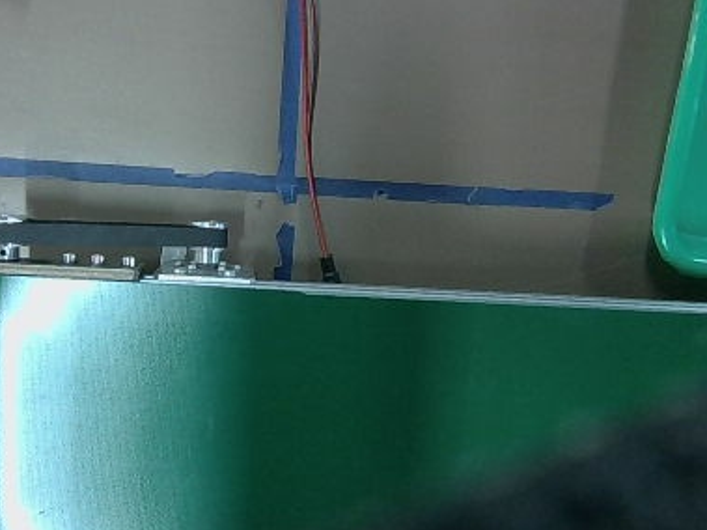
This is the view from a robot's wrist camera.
**Please tell me the depth of the point at (x=178, y=99) as seen from the camera.**
Approx. 467 mm.

**Is the point at (x=137, y=334) farther from the camera than the point at (x=321, y=125)? Yes or no?**
No.

**how far away is the point at (x=68, y=202) from the camera in this shot**
Approx. 466 mm.

**How far back from the lens is the point at (x=439, y=271)?**
Approx. 500 mm.

**Tell me how far into the scene the point at (x=377, y=198) sits, measured from the camera.**
Approx. 490 mm.

